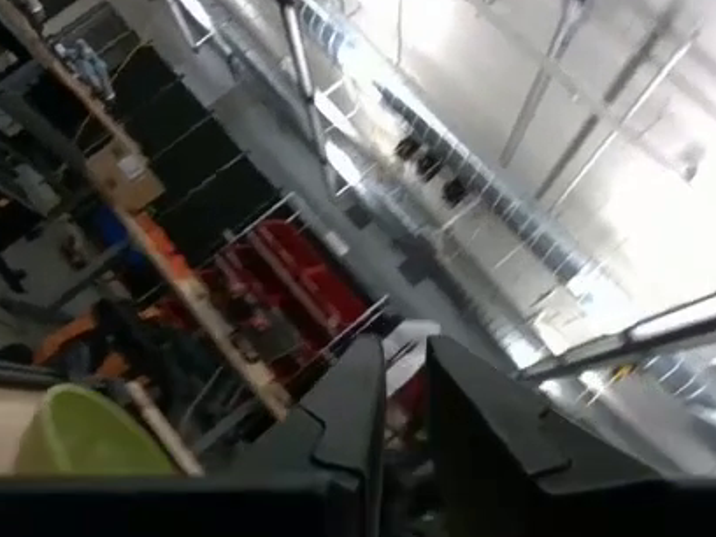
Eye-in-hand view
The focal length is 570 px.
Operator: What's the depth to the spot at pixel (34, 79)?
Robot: approx. 3.29m
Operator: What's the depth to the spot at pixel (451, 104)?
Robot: approx. 3.88m
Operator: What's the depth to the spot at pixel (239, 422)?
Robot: approx. 3.09m
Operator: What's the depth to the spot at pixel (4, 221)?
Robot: approx. 2.42m
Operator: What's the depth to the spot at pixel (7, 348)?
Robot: approx. 2.53m
